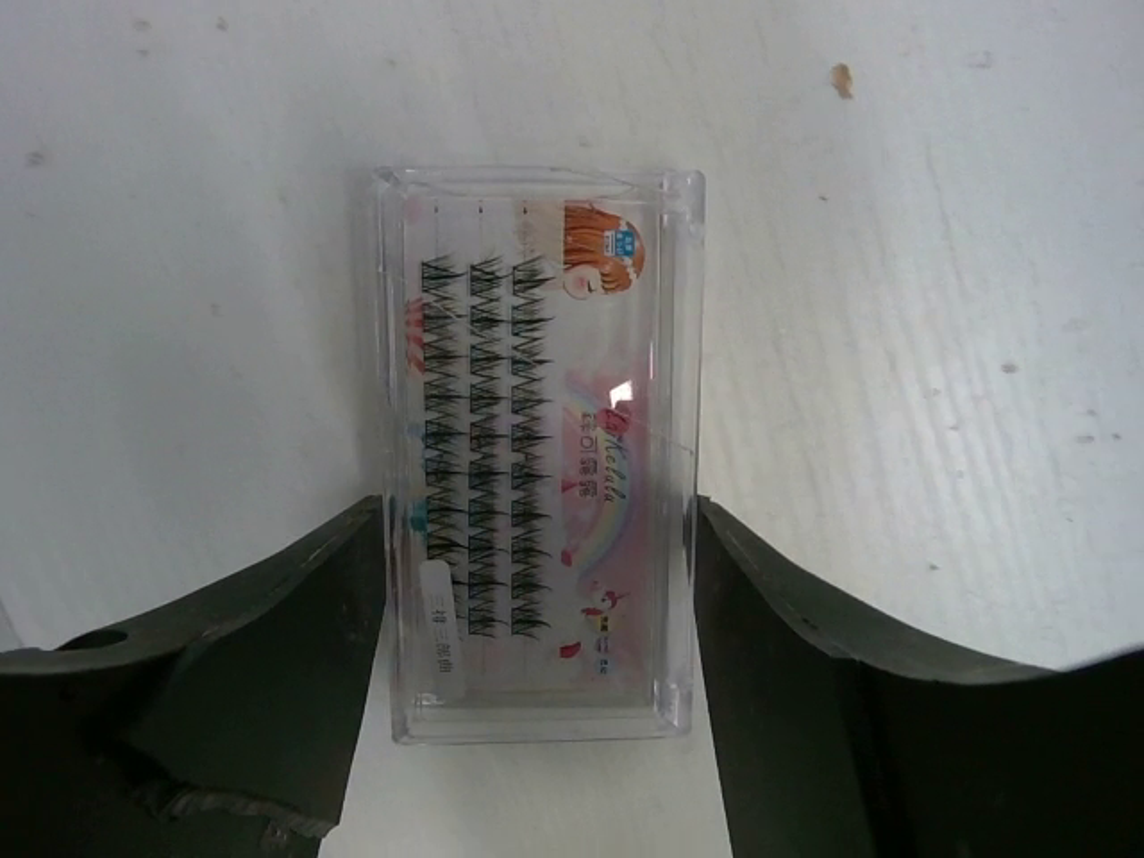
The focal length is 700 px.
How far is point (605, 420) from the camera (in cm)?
14.2
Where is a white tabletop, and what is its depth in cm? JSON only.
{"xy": [179, 269], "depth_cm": 14.2}
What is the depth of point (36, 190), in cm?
13.9
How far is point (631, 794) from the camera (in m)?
0.161
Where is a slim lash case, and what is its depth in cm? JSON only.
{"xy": [537, 358], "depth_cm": 13.9}
